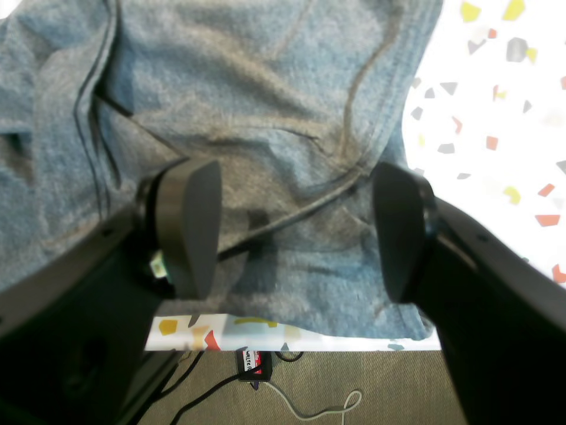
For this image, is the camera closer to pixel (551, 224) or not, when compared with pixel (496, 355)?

No.

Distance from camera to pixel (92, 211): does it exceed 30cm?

No.

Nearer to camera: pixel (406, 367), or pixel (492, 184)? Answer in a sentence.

The closer one is pixel (492, 184).

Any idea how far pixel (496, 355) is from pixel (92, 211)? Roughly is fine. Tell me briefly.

Around 19cm, point to point.

